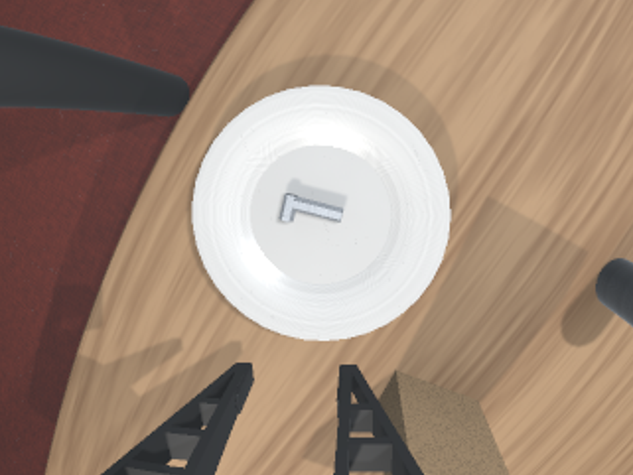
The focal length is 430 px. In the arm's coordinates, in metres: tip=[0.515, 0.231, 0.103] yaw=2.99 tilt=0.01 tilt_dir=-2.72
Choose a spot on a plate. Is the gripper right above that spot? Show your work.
Plate: at (310, 251)
Where the gripper would land: (321, 272)
Gap right in the image ≈ -0.006 m
Gap up in the image ≈ 0.013 m
Image right, in the arm's axes = (cos(yaw), sin(yaw)) = (cos(2.99), sin(2.99)) = (-0.989, 0.151)
Image up, in the arm's axes = (-sin(yaw), cos(yaw)) = (-0.151, -0.989)
Move = gap right · image right + gap up · image up = -0.006 · (-0.989, 0.151) + 0.013 · (-0.151, -0.989) = (0.004, -0.014) m
Target = tip + move = (0.515, 0.231) + (0.004, -0.014) = (0.519, 0.217) m
Distance to move = √(0.004² + (-0.014)²) = 0.015 m
Lined up (within 0.02 m)? 0.015 < 0.02, so yes
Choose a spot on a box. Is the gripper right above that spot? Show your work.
Box: at (450, 448)
Where the gripper would land: (321, 272)
Gap right in the image ≈ 0.071 m
Gap up in the image ≈ -0.080 m
Image right, in the arm's axes = (cos(yaw), sin(yaw)) = (cos(2.99), sin(2.99)) = (-0.989, 0.151)
Image up, in the arm's axes = (-sin(yaw), cos(yaw)) = (-0.151, -0.989)
Move = gap right · image right + gap up · image up = 0.071 · (-0.989, 0.151) + (-0.080) · (-0.151, -0.989) = (-0.058, 0.090) m
Target = tip + move = (0.515, 0.231) + (-0.058, 0.090) = (0.457, 0.321) m
Distance to move = √((-0.058)² + 0.090²) = 0.107 m
Lined up (within 0.02 m)? 0.107 ≥ 0.02, so no
